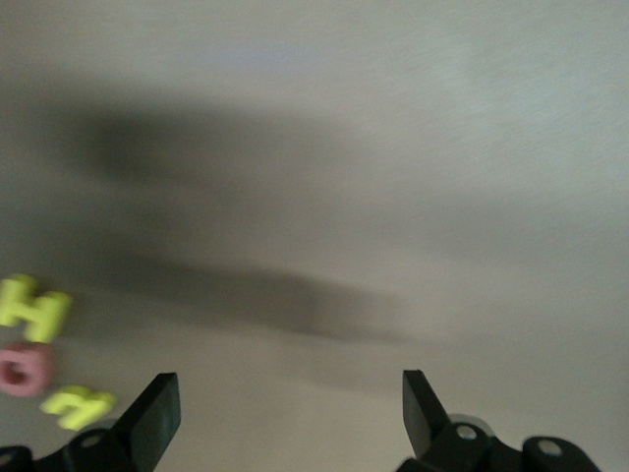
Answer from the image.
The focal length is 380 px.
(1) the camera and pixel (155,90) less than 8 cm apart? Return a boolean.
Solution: false
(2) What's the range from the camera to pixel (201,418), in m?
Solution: 0.235 m
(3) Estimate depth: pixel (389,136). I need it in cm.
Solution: 17.6 cm
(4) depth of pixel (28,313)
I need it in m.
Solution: 0.210 m
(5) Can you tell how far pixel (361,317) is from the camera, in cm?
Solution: 20.6 cm
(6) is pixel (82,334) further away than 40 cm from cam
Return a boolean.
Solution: false
